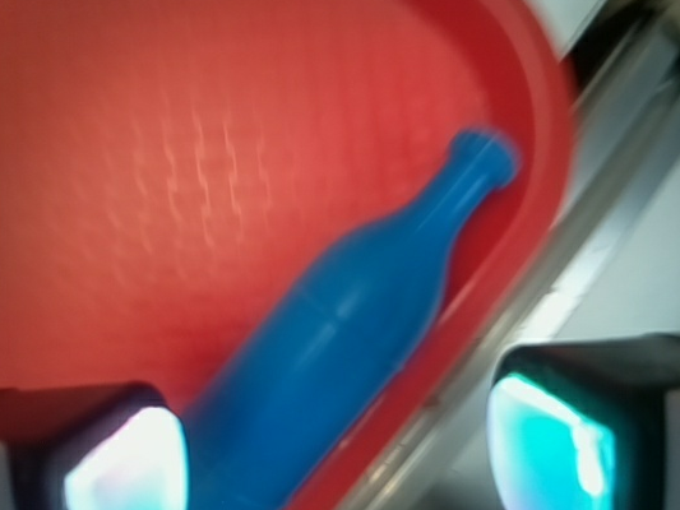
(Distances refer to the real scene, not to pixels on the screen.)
Pixel [350, 400] to pixel [197, 151], how far?
The real-world distance between pixel [350, 400] and pixel [197, 151] is approximately 77mm.
How far into the scene is pixel [380, 269], counting from the camera?
As far as I can tell, pixel [380, 269] is 86mm from the camera.
Camera distance of pixel [297, 21]?
Seen from the camera, pixel [297, 21] lies at a depth of 117mm.
From where this photo was taken, how far away is pixel [197, 151]?
Pixel [197, 151] sits 114mm from the camera.
Judging from the image, how far is pixel [380, 269] from pixel [21, 262]?
A string stretched from pixel [380, 269] to pixel [21, 262] would measure 96mm.
